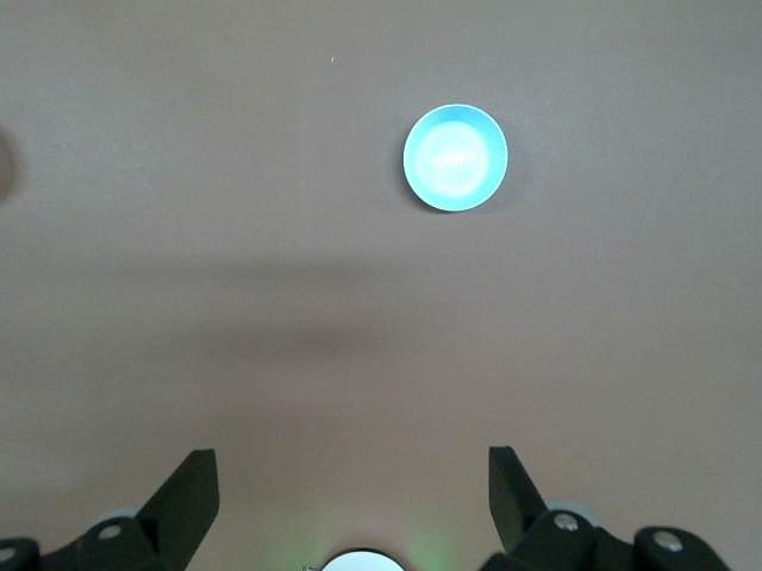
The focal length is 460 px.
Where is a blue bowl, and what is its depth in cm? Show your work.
Location: (456, 148)
Edges: (456, 105), (456, 211)
Size in the image = 211 - 105 = 106 px
True size ~ 12.4 cm
Depth = focal length * true size / size in the image = 460 * 12.4 / 106 = 53.8 cm
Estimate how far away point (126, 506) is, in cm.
69.2
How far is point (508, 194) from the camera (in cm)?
57.5
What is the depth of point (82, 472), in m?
0.68
